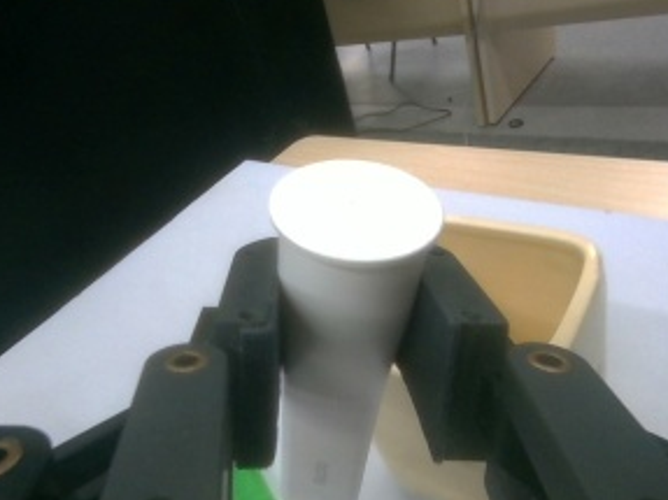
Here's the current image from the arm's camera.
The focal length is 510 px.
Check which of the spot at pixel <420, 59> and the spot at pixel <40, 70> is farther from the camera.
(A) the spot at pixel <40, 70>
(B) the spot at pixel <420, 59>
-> (B) the spot at pixel <420, 59>
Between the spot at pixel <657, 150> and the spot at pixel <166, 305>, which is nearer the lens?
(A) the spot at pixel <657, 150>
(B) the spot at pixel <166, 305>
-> (B) the spot at pixel <166, 305>
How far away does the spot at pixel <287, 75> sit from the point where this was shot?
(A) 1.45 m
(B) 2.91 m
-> (A) 1.45 m
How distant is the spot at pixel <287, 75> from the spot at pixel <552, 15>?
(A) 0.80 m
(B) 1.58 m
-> (A) 0.80 m
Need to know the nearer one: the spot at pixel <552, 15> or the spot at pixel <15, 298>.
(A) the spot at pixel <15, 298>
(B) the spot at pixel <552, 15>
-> (A) the spot at pixel <15, 298>
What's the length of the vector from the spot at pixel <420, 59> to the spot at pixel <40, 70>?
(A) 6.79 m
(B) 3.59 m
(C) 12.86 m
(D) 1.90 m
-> (D) 1.90 m
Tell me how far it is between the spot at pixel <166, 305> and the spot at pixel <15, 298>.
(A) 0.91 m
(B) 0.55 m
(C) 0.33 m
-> (A) 0.91 m
